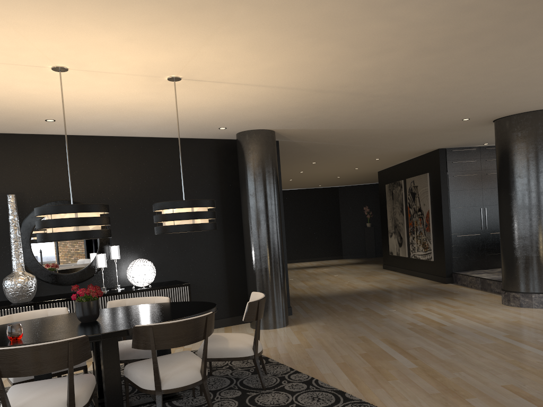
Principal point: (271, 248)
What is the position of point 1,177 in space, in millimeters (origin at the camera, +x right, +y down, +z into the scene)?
(-3169, -829, 5501)

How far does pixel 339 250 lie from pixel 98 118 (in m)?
13.3

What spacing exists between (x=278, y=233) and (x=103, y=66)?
342 cm

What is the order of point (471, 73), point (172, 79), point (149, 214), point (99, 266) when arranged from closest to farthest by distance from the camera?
1. point (172, 79)
2. point (471, 73)
3. point (99, 266)
4. point (149, 214)

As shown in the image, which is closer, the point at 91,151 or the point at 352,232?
the point at 91,151

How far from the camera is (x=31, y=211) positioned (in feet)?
18.5

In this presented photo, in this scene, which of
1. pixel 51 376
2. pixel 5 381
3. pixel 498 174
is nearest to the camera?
pixel 51 376

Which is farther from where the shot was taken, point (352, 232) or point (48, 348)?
point (352, 232)

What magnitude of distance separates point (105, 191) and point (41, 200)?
0.76m

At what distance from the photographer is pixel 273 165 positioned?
21.1 ft

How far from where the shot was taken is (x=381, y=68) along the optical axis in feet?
13.5

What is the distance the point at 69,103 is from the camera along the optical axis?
452 cm

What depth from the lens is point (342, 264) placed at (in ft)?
50.5

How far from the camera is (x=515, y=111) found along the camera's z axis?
6370 mm

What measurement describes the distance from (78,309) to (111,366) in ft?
1.70

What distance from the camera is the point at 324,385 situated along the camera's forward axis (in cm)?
403

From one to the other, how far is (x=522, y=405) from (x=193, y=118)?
4332 millimetres

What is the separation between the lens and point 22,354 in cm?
279

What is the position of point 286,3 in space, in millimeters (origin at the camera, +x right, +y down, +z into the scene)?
(91, -1466, 2807)

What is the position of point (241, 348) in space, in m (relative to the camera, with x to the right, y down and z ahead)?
(-0.26, 0.86, 3.98)

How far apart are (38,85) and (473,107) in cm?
497

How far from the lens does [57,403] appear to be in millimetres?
2959

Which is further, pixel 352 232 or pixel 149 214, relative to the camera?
pixel 352 232
